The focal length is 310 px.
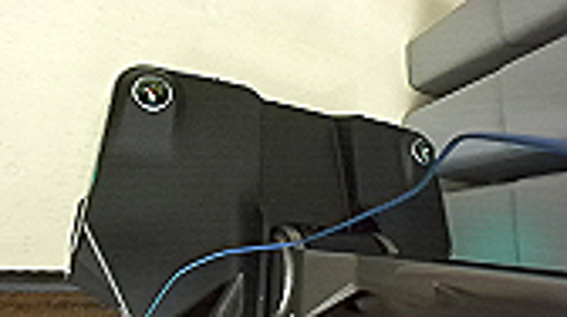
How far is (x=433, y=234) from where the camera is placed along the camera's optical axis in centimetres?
61.8

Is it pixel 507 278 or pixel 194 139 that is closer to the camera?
pixel 507 278

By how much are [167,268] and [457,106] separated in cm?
82.5

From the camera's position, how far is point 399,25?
1.107 meters

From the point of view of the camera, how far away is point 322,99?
935mm

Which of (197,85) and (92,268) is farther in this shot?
(197,85)

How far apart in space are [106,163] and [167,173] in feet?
0.249

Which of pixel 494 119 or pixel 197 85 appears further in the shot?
pixel 494 119

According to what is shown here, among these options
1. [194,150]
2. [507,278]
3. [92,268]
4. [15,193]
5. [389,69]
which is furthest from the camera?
[389,69]

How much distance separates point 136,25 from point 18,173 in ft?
1.349

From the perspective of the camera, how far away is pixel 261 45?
88.1cm

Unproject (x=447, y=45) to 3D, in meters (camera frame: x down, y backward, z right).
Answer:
(-0.353, -0.953, 0.510)

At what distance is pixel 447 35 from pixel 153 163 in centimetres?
95.7

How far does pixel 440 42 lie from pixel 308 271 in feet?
3.029

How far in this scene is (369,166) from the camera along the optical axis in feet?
1.931

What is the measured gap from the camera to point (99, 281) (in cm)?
36.7

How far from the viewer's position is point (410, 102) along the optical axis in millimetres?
1070

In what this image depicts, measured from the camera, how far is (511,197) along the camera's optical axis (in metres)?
0.654

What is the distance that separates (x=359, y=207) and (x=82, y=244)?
42.0 centimetres

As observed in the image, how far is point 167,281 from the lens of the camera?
0.383 meters

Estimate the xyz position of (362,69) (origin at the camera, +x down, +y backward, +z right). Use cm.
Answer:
(-29.6, -101.3, 26.3)

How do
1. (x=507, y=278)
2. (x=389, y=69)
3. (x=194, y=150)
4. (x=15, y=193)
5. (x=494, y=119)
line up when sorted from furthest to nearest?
(x=389, y=69) → (x=494, y=119) → (x=15, y=193) → (x=194, y=150) → (x=507, y=278)

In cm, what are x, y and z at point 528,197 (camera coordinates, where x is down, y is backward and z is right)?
(7.9, -62.4, 49.8)
